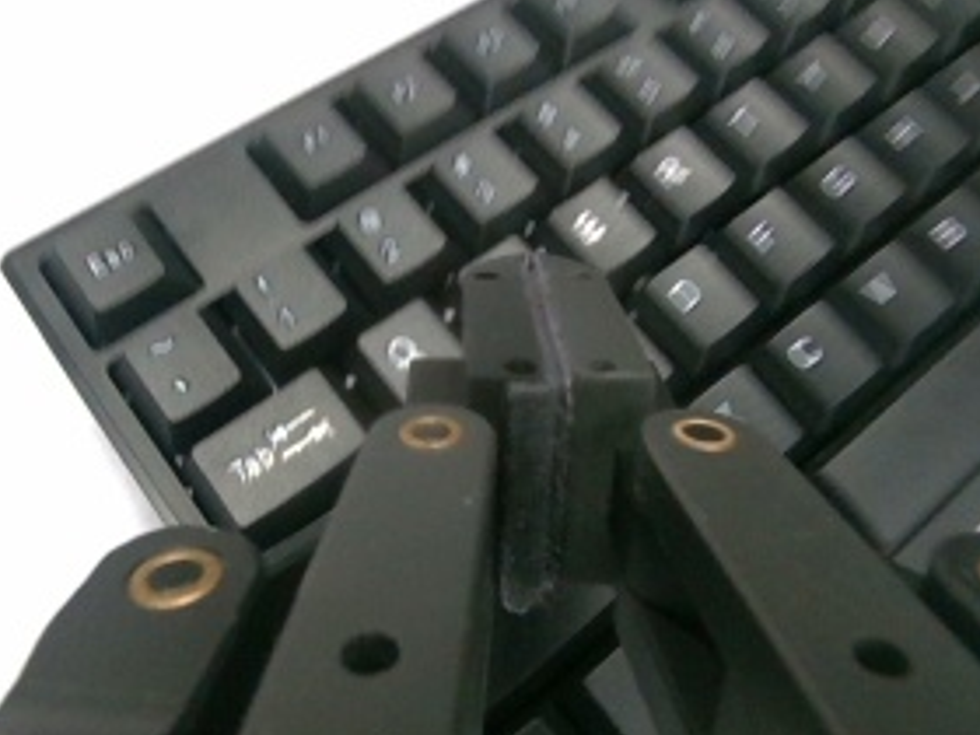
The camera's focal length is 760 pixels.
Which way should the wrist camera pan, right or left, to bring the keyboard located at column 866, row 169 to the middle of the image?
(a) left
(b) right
(b)
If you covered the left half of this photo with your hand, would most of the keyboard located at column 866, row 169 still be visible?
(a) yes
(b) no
(a)
